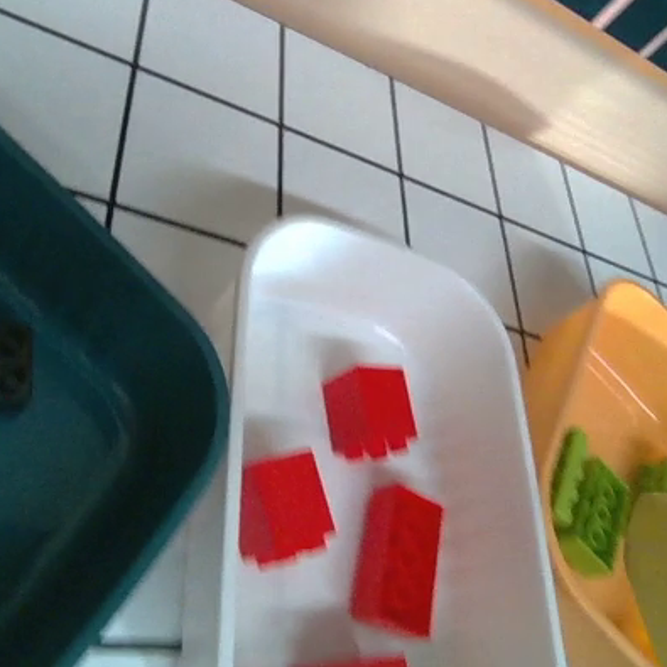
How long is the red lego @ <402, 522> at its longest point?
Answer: Approx. 64 mm
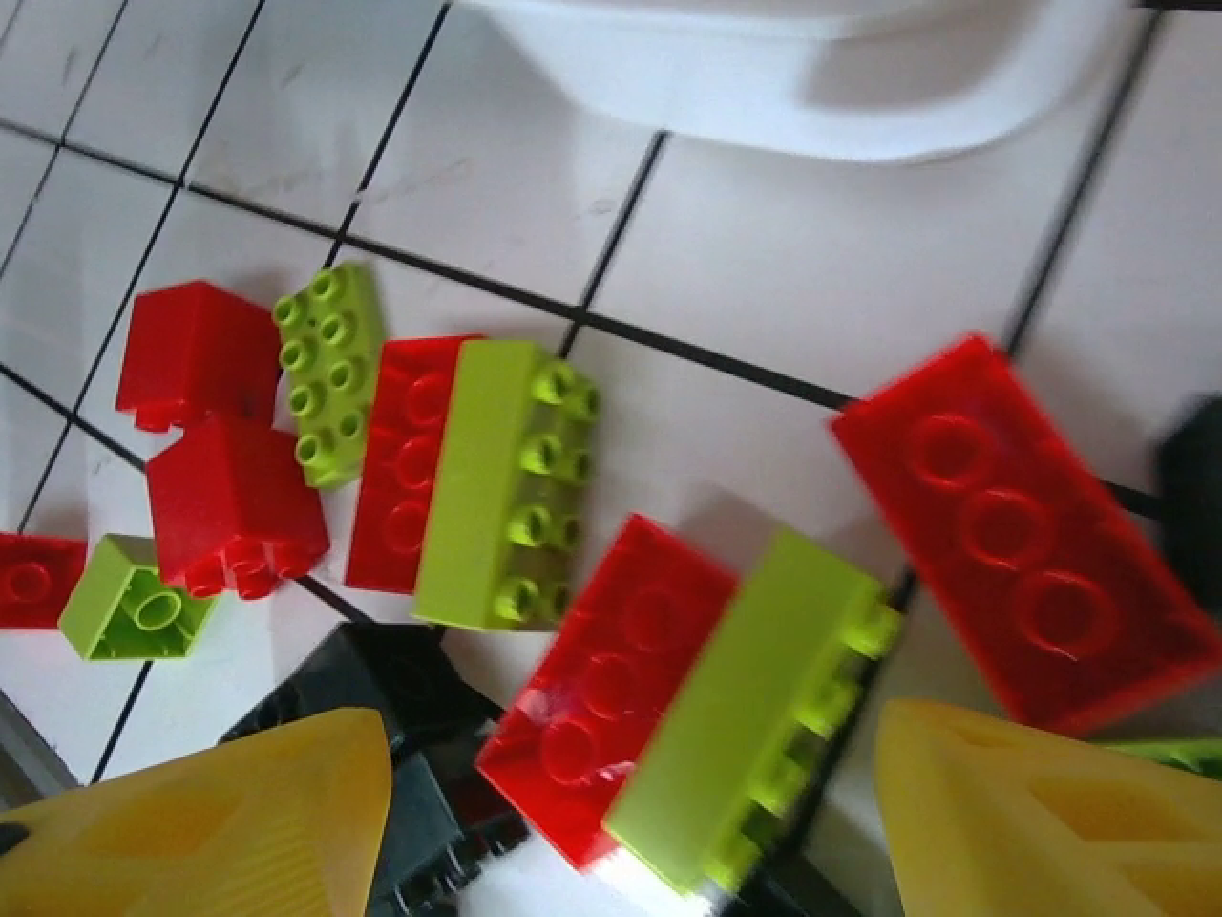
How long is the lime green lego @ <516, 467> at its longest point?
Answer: Approx. 61 mm
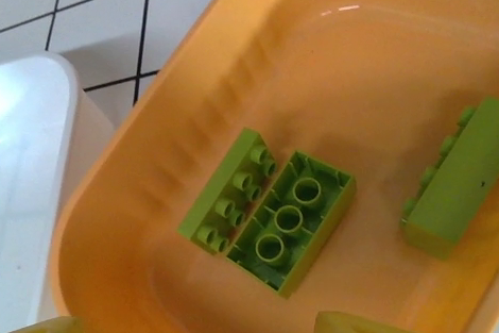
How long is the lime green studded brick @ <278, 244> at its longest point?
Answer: Approx. 62 mm
